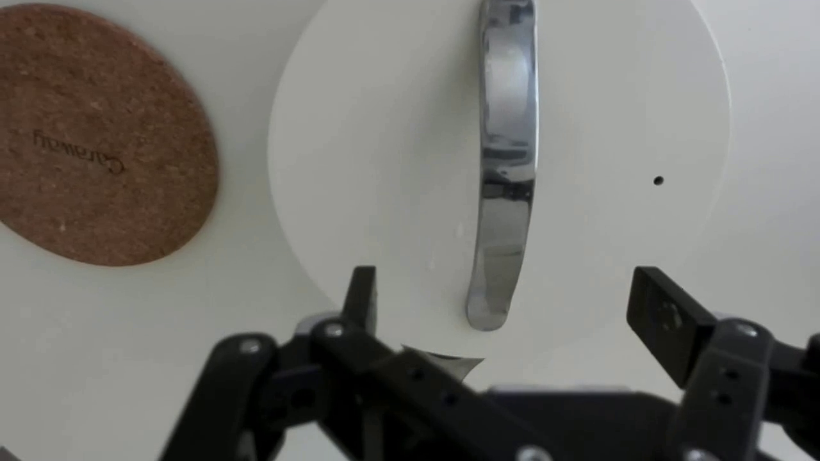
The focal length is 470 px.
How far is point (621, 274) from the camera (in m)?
0.236
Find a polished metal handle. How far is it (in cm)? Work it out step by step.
Position in the image: (500, 213)
Edges: (481, 163), (536, 166)
Size in the image = √((536 − 481)² + (166 − 163)²) = 55 px
Actual size ≈ 2.0 cm
Distance = focal length × actual size / size in the image = 470 × 2.0 / 55 = 17.1 cm
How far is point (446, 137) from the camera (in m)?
0.203
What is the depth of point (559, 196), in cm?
21.6
